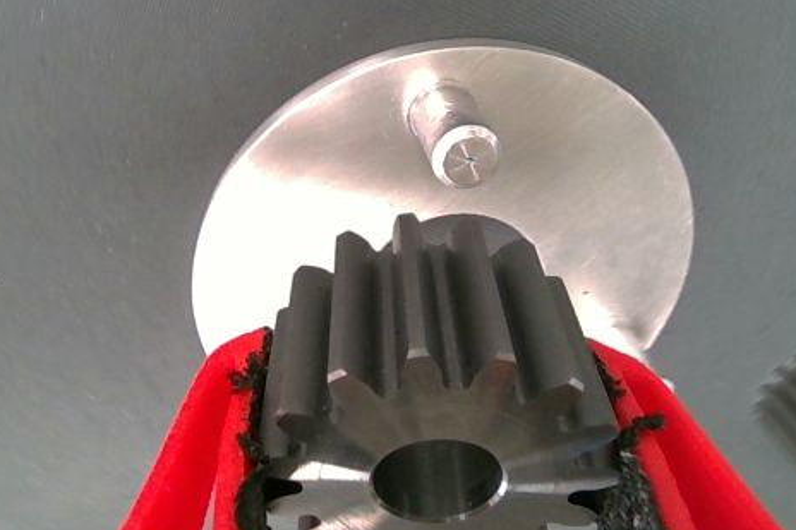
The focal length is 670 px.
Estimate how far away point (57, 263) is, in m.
0.167
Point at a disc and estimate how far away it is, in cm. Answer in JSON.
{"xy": [590, 180], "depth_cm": 16.5}
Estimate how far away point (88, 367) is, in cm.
18.5
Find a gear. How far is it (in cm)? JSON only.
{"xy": [438, 426], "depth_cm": 7.3}
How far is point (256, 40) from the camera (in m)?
0.145
